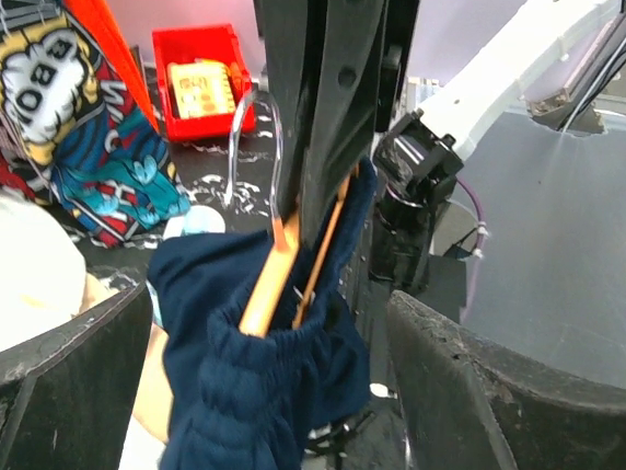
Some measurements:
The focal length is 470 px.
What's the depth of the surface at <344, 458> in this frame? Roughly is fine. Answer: Approx. 45 centimetres
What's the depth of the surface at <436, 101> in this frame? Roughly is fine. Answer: Approx. 49 centimetres
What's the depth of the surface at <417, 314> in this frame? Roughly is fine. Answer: Approx. 12 centimetres
